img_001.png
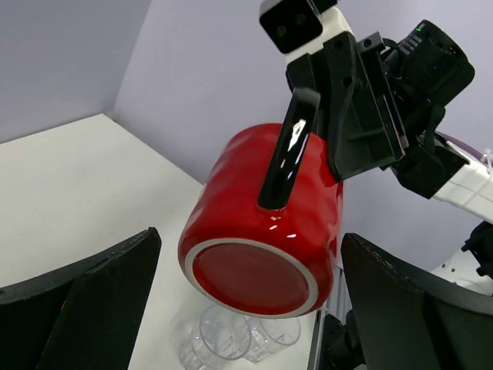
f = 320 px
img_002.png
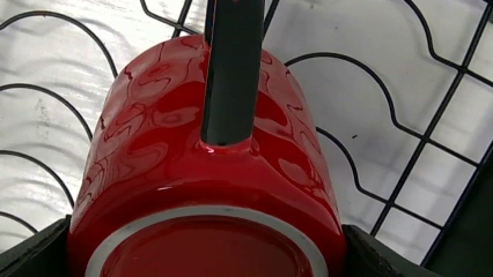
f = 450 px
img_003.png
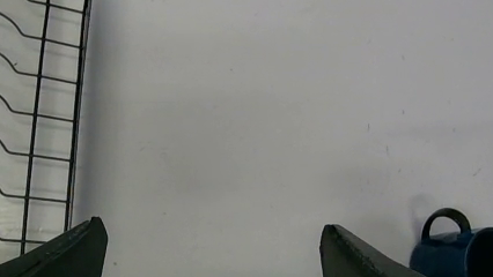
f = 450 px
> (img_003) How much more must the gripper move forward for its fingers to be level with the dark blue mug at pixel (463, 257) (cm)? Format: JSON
{"answer_cm": 14.9}
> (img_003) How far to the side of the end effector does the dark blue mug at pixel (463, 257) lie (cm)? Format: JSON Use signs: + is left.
{"left_cm": -23.9}
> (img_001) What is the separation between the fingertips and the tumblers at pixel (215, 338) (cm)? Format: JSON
{"answer_cm": 44.0}
